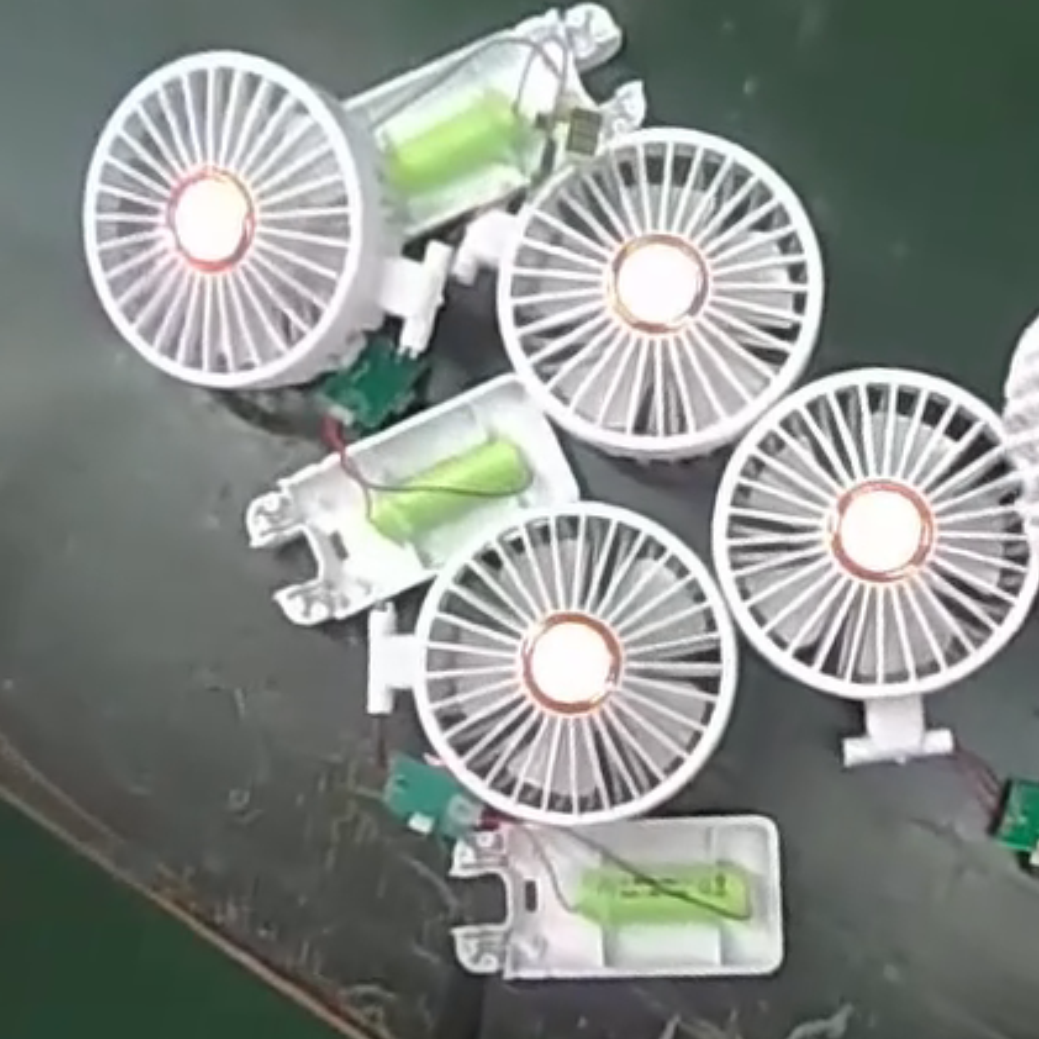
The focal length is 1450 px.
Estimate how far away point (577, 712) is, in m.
0.386
